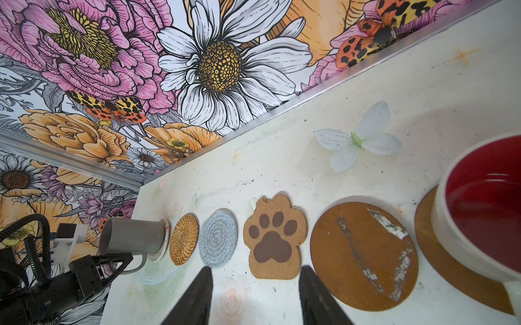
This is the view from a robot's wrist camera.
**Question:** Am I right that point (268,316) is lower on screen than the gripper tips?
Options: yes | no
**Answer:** yes

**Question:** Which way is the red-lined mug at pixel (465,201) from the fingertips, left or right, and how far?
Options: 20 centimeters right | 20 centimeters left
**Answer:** 20 centimeters right

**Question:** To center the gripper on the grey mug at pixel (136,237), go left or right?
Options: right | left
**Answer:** left

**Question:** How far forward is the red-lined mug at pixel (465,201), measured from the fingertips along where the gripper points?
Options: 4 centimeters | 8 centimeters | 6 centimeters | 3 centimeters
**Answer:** 8 centimeters

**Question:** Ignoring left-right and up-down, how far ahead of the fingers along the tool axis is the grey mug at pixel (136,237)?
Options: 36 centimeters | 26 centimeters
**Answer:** 26 centimeters

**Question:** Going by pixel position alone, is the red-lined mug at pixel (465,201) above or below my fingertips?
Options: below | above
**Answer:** above

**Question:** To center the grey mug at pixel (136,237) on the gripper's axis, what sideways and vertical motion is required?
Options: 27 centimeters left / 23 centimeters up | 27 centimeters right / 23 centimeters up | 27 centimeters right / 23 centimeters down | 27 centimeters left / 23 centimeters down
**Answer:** 27 centimeters left / 23 centimeters down

